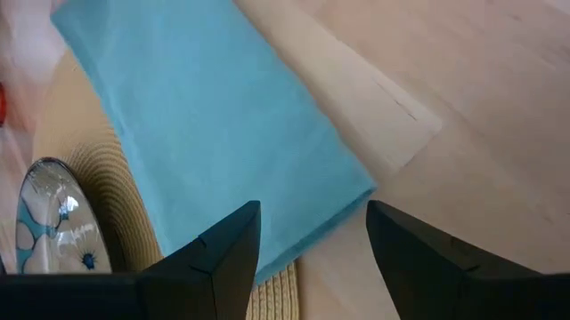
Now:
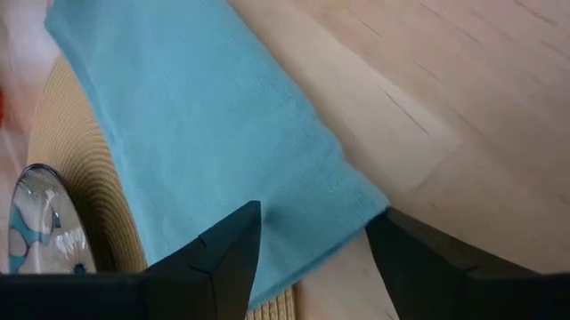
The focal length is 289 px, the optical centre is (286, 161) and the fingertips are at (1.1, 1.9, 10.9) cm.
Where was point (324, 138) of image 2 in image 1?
[322, 124]
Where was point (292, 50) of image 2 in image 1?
[293, 46]
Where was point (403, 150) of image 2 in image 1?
[393, 134]
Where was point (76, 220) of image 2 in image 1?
[87, 212]
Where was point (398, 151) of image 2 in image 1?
[388, 135]
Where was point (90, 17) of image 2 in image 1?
[98, 15]
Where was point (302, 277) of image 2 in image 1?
[303, 252]
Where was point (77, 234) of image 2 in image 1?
[88, 224]
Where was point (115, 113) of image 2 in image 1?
[124, 106]
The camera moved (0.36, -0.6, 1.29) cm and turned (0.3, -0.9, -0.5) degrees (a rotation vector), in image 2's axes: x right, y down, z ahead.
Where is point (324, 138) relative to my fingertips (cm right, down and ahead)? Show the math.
Same point in image 1: (322, 124)
Lens distortion: small
Corrected for the turn = (322, 124) rotated by (-0.3, 0.9, 0.5) degrees = (327, 126)
Parallax in y = 126 - 138 = -12 px
Pixels from centre = 126 - 161 = -35 px
Depth = (focal length · move down - pixels from centre · move ahead) / parallax = (289 · (-0.6) - (-35) · 1.29) / (-12) = (-173.4 - (-45.15)) / (-12) = -128.25 / (-12) = 10.7 cm
Right of the camera = (x - centre x) · depth / focal length = (324 - 286) · 10.7 / 289 = 1.4 cm
Down from the camera = (y - centre y) · depth / focal length = (138 - 161) · 10.7 / 289 = -0.9 cm
From the fingertips = (right, down, depth) - fingertips = (1.4, -0.9, 10.7) - (1.1, 1.9, 10.9) = (0.3, -2.8, -0.2) cm
Between the fingers? no
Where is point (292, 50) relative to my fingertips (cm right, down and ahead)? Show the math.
Same point in image 1: (293, 46)
Lens distortion: small
Corrected for the turn = (293, 46) rotated by (-0.3, 0.9, 0.5) degrees = (299, 48)
Parallax in x = 299 - 292 = 7 px, too small to triangulate
Estimated depth ≈ 12.7 cm
Right of the camera = (x - centre x) · depth / focal length = (292 - 286) · 12.7 / 289 = 0.3 cm
Down from the camera = (y - centre y) · depth / focal length = (50 - 161) · 12.7 / 289 = -4.9 cm
From the fingertips = (right, down, depth) - fingertips = (0.3, -4.9, 12.7) - (1.1, 1.9, 10.9) = (-0.8, -6.8, 1.8) cm
Between the fingers? no
